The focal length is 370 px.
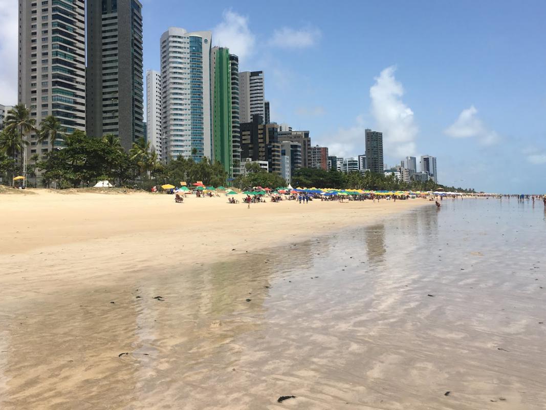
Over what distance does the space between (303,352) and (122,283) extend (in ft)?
20.6

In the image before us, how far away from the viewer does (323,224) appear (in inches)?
1102

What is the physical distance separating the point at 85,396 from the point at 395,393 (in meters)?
3.31

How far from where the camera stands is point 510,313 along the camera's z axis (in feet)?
21.4

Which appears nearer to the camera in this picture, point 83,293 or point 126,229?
point 83,293

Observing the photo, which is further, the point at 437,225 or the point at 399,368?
the point at 437,225

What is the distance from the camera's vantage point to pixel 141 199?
56.1m

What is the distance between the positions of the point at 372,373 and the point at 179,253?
10.9m

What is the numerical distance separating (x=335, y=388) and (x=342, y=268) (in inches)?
289

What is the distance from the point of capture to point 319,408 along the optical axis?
3.62 metres

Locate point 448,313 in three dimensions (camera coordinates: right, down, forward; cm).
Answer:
(326, 201, 662)

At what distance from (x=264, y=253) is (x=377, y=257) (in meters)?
4.25

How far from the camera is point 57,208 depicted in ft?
119

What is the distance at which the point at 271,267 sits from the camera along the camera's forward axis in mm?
11485

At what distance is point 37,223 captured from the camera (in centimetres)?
2486

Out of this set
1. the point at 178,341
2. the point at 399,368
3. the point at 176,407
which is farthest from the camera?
the point at 178,341

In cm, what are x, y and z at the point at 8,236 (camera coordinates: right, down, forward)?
(-1257, 148, 1835)

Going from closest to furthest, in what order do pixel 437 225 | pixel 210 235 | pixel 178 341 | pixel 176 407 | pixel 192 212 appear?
pixel 176 407 → pixel 178 341 → pixel 210 235 → pixel 437 225 → pixel 192 212

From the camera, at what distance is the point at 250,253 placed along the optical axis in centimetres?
1421

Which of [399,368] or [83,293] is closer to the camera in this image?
[399,368]

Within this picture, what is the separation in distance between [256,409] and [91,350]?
2.92 metres

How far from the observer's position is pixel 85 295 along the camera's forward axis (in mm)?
8484

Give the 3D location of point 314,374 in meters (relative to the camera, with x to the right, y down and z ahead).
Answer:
(0.50, 2.02, 4.36)
